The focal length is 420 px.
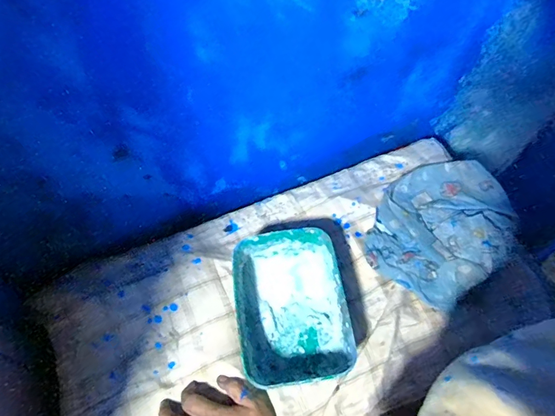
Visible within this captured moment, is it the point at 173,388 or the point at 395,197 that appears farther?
the point at 395,197

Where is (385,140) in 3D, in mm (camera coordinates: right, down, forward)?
(226, -141, 874)

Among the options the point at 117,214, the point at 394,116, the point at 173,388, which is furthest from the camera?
the point at 394,116

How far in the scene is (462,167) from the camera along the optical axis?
2.318 ft

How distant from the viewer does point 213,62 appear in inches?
20.65

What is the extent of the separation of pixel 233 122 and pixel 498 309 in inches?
18.55

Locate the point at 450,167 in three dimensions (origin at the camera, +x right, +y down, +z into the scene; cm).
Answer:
(29.1, -6.9, 70.1)

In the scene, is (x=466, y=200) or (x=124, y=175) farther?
(x=466, y=200)

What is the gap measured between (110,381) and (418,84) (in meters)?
0.692

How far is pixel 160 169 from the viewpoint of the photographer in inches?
24.83

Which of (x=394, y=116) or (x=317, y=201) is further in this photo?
(x=394, y=116)

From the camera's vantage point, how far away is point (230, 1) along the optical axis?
0.467 m

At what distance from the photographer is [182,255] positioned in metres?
0.647

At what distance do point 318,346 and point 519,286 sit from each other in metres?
0.300

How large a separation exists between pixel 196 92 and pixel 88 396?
0.430 m

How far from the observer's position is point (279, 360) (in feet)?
1.916

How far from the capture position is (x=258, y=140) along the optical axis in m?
0.693

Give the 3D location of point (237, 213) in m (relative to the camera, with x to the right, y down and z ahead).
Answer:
(-0.068, 0.009, 0.700)

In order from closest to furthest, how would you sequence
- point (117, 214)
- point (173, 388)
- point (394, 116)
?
point (173, 388) → point (117, 214) → point (394, 116)

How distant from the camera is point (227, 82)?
56.2cm

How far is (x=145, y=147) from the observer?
1.927 ft

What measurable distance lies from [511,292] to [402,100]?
384mm

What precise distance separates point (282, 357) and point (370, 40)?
479 mm
